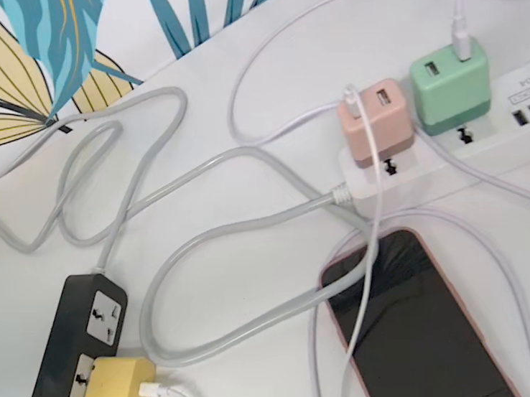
Before I do anything, I need to know how wide the green charger located at (449, 81) is. Use mm. A rough figure will do. Answer: roughly 44 mm
Depth to the pink charger located at (386, 103), please. Use mm. A rough figure will do. Answer: roughly 306 mm
Can you tell how far the green charger located at (449, 81) is from the camera? Use mm. A rough figure will do. Answer: roughly 292 mm
Tell me how far it is between the pink charger located at (386, 103) and the green charger located at (449, 81). Use mm. A rough figure will do. Answer: roughly 37 mm
